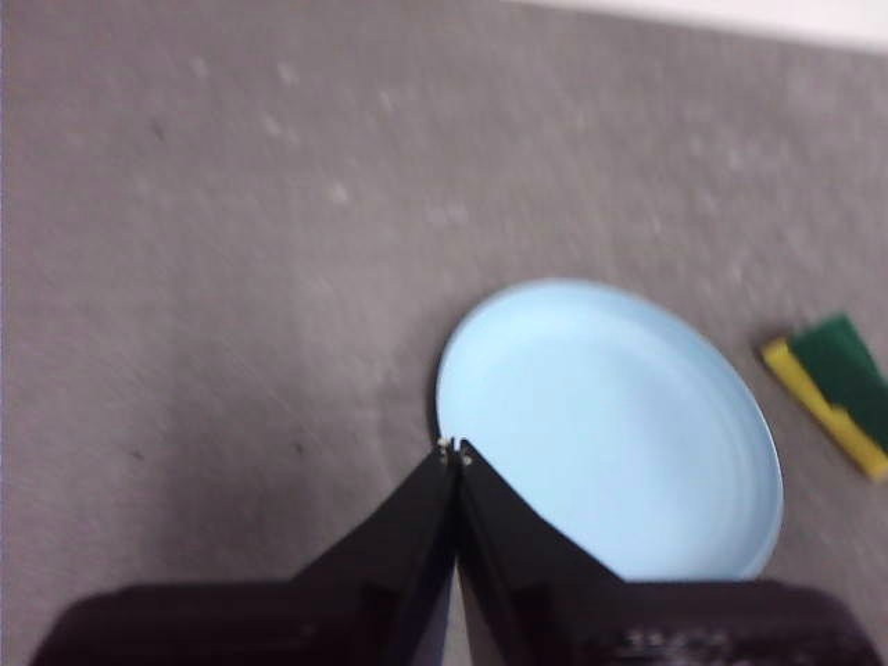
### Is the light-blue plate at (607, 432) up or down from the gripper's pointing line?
Down.

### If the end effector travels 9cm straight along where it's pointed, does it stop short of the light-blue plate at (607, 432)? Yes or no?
Yes.

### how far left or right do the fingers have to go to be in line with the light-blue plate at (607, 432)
Right 88mm.

